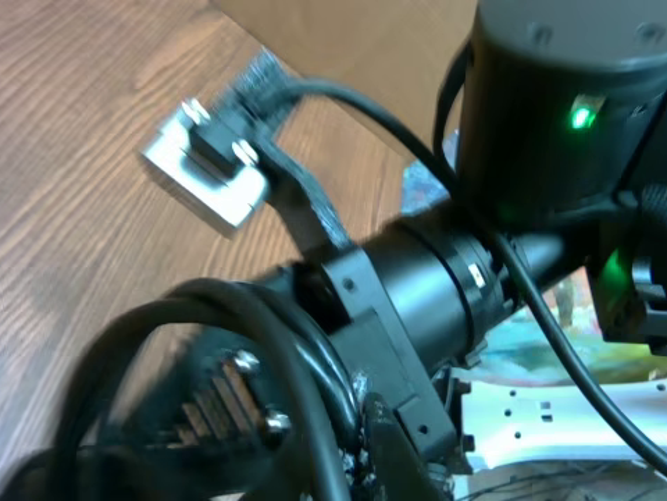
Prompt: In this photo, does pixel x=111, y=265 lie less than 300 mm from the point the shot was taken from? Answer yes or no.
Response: No.

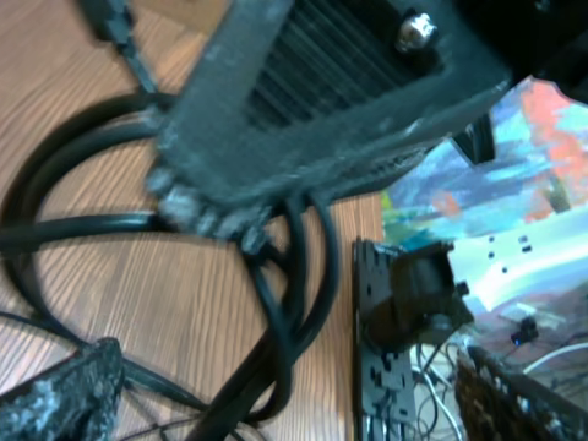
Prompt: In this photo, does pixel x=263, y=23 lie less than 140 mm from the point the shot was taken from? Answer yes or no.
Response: Yes.

